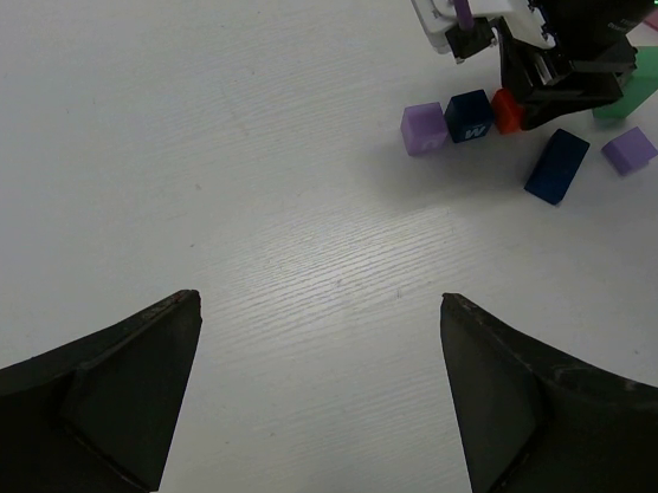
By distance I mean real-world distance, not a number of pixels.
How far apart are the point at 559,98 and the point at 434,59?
0.160 m

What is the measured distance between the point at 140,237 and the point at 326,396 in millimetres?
201

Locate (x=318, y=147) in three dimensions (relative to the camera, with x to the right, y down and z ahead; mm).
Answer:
(-9, -86, 406)

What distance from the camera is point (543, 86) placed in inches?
11.10

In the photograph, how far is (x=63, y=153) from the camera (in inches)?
16.19

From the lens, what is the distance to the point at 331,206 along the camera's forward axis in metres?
0.392

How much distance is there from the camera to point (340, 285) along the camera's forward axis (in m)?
0.373

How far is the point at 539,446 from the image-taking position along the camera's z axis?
7.7 cm

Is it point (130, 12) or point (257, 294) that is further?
point (130, 12)

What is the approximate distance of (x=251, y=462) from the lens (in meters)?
0.339

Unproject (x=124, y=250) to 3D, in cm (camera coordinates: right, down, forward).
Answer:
(-16.9, 0.3, 38.6)

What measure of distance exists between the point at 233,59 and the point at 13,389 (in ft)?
1.358

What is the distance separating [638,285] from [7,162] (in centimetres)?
54.5

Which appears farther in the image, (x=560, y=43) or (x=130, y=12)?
(x=130, y=12)

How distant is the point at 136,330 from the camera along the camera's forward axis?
106 mm

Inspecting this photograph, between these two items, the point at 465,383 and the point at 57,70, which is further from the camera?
the point at 57,70

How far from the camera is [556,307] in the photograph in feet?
1.194
